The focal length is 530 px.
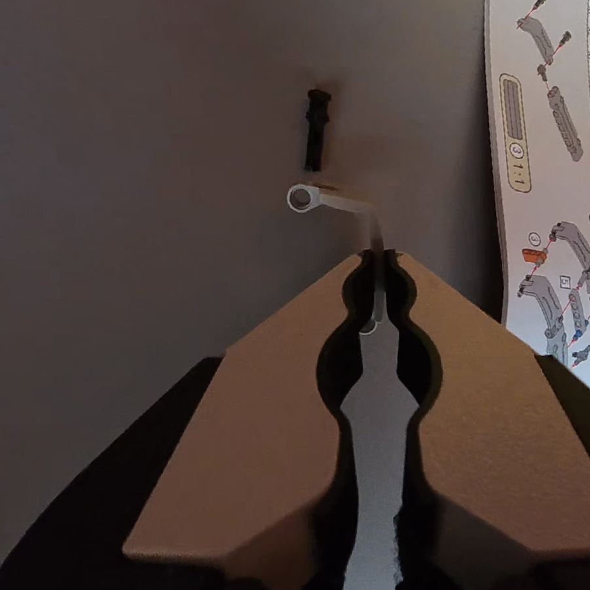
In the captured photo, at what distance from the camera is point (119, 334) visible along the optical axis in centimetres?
14.9

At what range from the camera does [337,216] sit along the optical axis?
16.7 centimetres

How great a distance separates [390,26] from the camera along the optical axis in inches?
7.01

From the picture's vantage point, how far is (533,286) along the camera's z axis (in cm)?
16.3

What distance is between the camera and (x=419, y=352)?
9.7cm

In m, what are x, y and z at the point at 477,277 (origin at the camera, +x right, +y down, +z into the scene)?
(0.066, -0.006, 0.178)

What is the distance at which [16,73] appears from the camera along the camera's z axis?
0.488 ft

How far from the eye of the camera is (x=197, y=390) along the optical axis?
0.093m

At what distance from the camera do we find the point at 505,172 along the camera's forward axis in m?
0.172

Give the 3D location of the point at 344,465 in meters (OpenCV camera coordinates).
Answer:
(0.008, 0.025, 0.075)

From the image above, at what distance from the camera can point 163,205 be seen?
0.155 metres
